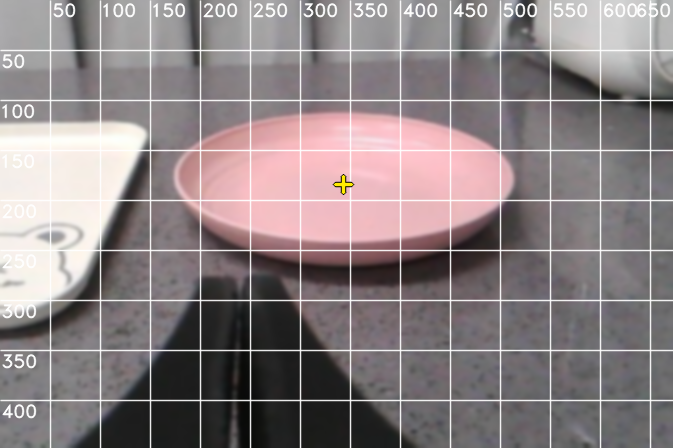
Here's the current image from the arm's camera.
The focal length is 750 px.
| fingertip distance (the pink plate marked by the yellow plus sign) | 0.372 metres |
